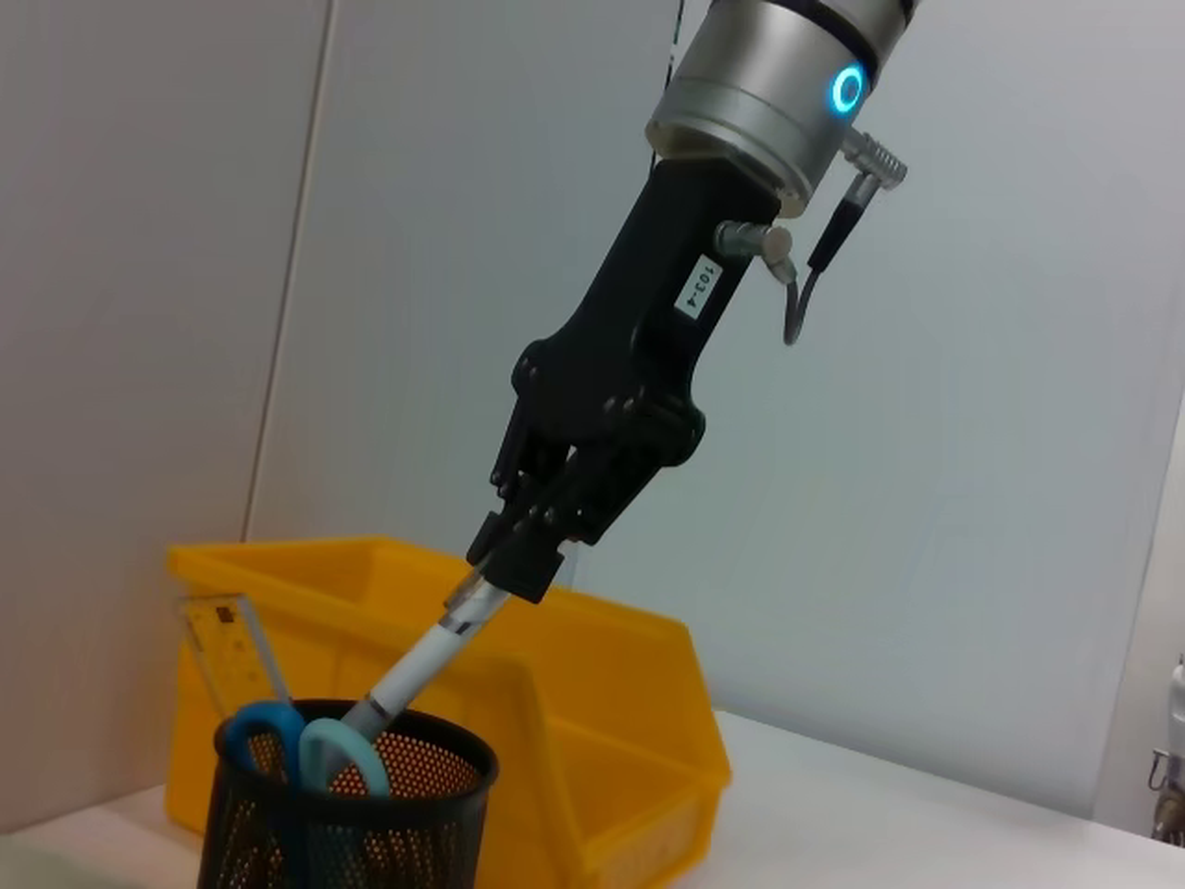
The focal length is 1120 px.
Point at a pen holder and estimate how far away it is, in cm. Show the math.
Pixel: (278, 834)
Edges: (212, 800), (486, 800)
Span in the image = 486 - 212 = 274 px
True span: about 7.7 cm
Depth = focal length * true span / span in the image = 1120 * 7.7 / 274 = 31.5 cm
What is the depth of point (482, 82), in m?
0.662
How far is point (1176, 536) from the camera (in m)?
2.279
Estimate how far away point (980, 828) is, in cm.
68.9
